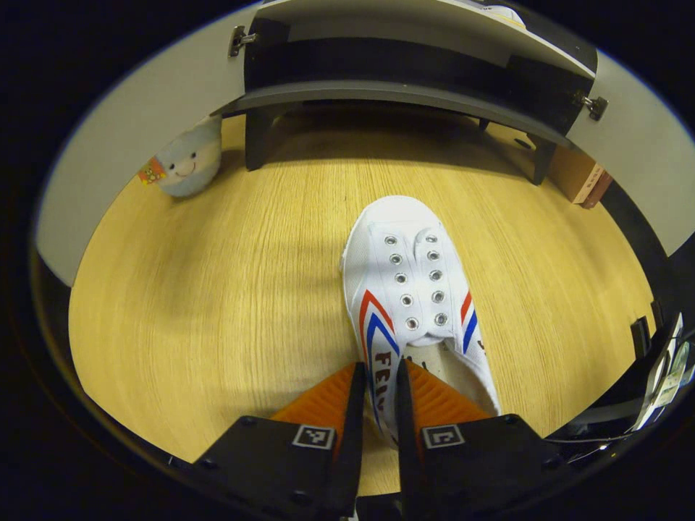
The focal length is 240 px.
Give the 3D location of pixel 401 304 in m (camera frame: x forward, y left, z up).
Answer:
(0.138, -0.033, -0.031)

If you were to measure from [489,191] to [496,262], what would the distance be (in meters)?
0.140

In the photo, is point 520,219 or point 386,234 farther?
point 520,219

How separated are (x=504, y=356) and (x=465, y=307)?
0.249ft

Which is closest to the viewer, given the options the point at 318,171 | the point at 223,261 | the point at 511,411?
the point at 511,411

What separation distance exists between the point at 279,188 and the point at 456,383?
0.280m

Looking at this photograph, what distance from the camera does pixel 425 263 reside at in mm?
155

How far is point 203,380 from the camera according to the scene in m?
0.138

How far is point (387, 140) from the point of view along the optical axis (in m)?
0.332

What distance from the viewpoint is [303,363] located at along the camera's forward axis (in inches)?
5.97

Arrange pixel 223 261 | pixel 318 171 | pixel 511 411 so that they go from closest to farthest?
pixel 511 411 → pixel 223 261 → pixel 318 171

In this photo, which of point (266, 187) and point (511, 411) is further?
point (266, 187)

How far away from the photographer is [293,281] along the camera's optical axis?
18.8 centimetres

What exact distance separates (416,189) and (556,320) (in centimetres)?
24.0

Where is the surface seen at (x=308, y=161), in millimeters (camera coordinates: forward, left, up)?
(289, 58, 154)

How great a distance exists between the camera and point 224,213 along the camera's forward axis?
233 millimetres

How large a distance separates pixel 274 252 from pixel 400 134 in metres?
0.330

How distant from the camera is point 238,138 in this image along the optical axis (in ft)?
1.141

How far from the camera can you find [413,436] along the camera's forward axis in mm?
64

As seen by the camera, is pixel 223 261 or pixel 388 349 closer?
pixel 388 349

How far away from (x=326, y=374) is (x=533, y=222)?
1.072 ft

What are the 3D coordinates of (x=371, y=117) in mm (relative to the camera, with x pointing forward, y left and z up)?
(399, -39, 341)

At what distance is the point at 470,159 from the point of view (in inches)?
12.52
